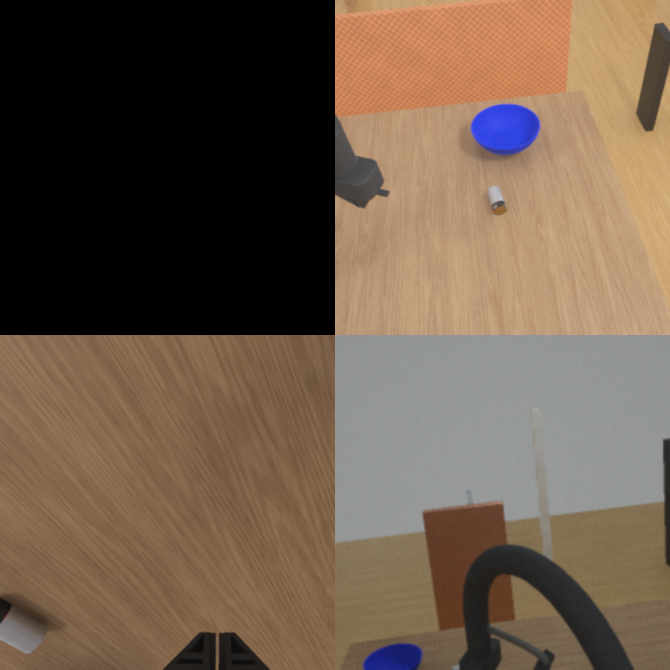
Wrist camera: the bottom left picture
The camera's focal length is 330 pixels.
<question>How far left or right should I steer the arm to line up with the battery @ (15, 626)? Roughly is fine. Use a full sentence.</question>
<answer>Lining my fingers up with the battery @ (15, 626) takes a sideways move of 17 centimeters left.</answer>
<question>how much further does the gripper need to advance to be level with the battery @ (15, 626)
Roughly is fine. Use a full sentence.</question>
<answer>The forward offset of the battery @ (15, 626) from the gripper's fingertips along the gripper's axis is 9 centimeters.</answer>
